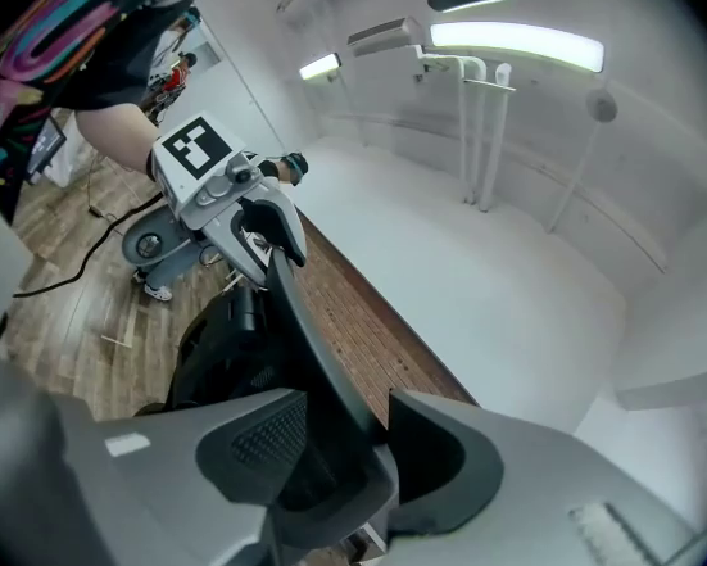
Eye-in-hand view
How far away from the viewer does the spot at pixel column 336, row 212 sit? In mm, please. 2316
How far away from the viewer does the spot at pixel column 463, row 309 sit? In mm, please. 1319
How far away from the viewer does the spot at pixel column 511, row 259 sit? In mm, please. 1346
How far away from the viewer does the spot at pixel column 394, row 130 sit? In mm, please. 2216
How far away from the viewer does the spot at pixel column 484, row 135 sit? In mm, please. 1184
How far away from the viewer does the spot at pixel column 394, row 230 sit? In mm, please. 1882
